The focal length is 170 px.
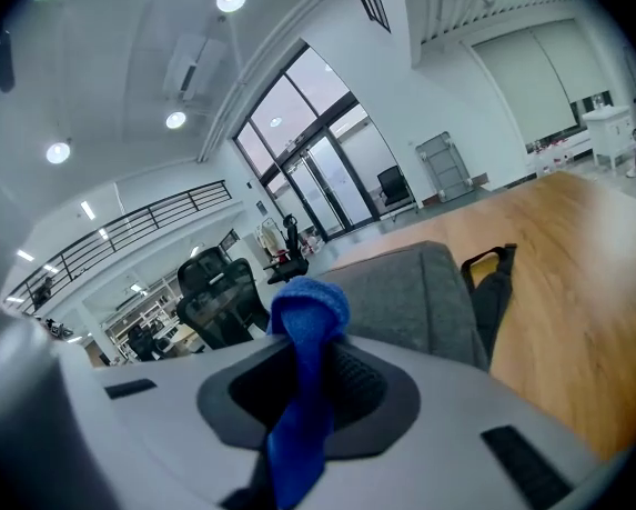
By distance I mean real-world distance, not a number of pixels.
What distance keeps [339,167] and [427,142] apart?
1945 millimetres

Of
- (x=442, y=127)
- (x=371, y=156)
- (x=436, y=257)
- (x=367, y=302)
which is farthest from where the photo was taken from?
(x=371, y=156)

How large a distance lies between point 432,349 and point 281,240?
207.10 inches

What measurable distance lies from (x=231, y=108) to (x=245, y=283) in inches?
201.39

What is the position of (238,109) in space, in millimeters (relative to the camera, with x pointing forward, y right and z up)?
(3435, -2158, 4017)

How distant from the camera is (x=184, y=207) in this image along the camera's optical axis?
13.196 feet

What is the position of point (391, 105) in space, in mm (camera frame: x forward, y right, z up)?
(2270, 1350, 2662)

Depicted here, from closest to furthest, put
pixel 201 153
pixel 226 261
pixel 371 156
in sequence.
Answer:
1. pixel 226 261
2. pixel 371 156
3. pixel 201 153

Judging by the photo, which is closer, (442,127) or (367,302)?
(367,302)

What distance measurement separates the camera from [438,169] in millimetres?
2409

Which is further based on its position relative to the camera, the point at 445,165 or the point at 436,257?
the point at 445,165

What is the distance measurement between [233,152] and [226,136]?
606mm

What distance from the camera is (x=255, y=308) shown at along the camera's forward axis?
3.512ft

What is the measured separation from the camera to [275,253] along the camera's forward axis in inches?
206.89

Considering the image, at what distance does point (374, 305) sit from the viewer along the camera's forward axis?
172 millimetres

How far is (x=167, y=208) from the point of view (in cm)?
364.2

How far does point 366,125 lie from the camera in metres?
2.873

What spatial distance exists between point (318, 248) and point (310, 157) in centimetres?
237.1

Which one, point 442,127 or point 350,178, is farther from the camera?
point 350,178

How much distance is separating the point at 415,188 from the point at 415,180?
0.480ft

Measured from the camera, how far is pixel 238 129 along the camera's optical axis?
13.555 feet

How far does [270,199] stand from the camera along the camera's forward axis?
194.58 inches

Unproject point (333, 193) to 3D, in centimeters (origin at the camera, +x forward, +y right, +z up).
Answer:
(402.5, 39.5, 151.7)
